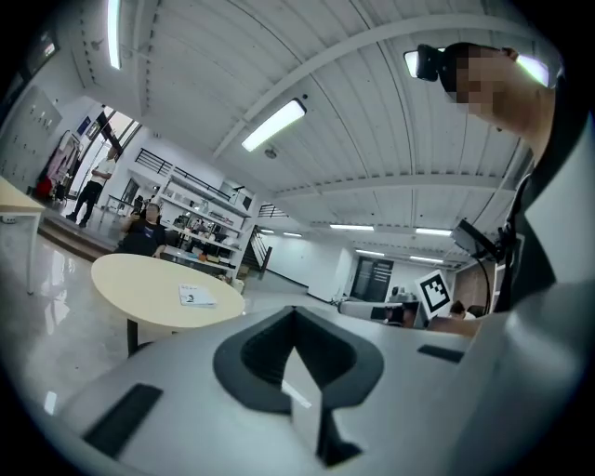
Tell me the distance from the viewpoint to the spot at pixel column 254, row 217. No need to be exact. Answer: 314 centimeters from the camera.
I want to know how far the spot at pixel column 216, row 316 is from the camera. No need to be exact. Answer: 57 centimeters or so.
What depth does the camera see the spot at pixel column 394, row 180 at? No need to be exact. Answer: It's about 186 centimeters away.
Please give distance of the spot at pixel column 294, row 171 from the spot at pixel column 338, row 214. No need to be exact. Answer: About 195 centimeters apart.
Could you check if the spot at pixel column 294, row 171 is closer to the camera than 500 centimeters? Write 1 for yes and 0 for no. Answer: 1
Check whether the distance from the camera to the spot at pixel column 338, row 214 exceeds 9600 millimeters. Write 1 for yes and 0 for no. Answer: 0
